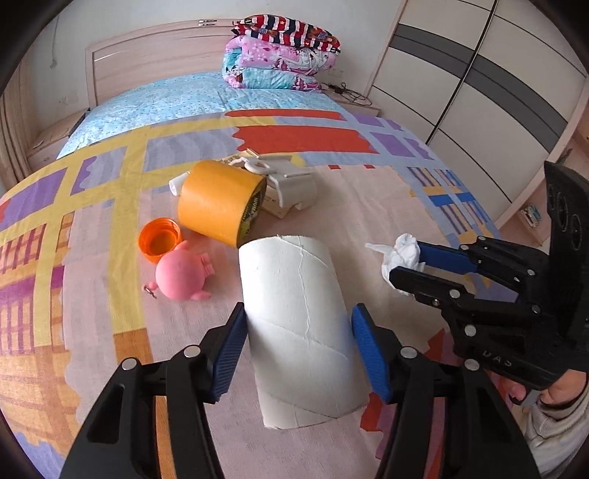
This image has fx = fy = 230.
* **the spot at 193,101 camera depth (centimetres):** 82
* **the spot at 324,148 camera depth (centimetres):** 24
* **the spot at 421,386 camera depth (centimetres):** 6
